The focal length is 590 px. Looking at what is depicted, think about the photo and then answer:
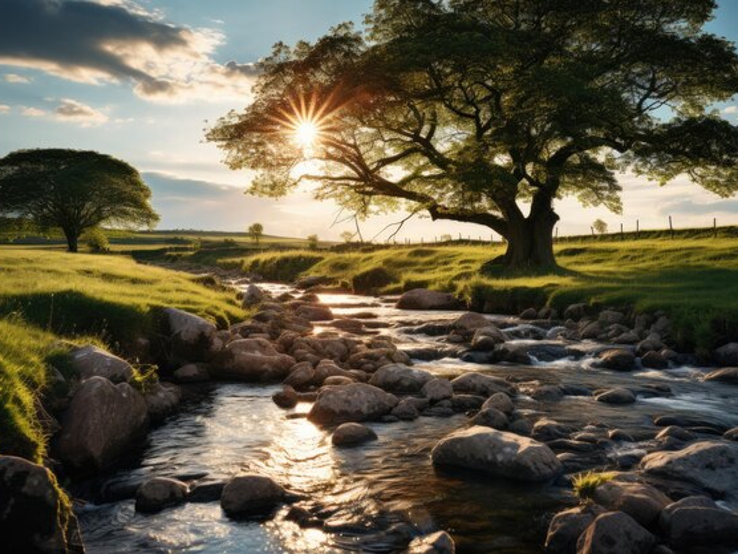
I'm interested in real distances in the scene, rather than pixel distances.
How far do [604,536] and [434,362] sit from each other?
10.4 metres

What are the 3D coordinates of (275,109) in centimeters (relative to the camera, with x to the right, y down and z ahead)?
(-522, -935, 3326)

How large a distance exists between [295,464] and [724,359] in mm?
11872

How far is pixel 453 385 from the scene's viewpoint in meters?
12.1

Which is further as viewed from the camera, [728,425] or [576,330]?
[576,330]

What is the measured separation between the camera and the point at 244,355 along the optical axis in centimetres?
1369

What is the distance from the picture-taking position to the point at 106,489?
7.29m

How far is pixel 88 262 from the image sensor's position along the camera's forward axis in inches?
1240

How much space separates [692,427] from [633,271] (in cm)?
2502

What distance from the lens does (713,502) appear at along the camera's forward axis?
242 inches

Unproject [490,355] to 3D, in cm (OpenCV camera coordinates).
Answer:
(328, 211, 1596)

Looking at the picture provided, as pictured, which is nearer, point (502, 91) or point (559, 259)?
point (502, 91)

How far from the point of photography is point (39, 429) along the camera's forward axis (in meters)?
7.16

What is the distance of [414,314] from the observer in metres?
26.4

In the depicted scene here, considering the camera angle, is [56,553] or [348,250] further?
[348,250]

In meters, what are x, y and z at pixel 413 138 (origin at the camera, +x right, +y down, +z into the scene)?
(2.71, -8.39, 36.03)

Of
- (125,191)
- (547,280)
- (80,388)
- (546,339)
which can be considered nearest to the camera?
(80,388)

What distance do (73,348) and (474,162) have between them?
24.6 meters

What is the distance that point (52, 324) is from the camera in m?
12.4

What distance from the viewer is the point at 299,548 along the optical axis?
5.83m

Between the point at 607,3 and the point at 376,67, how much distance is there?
45.0 ft

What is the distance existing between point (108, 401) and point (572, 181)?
3446 centimetres

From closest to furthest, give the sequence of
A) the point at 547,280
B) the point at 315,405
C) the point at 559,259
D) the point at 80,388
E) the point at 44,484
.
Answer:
the point at 44,484
the point at 80,388
the point at 315,405
the point at 547,280
the point at 559,259
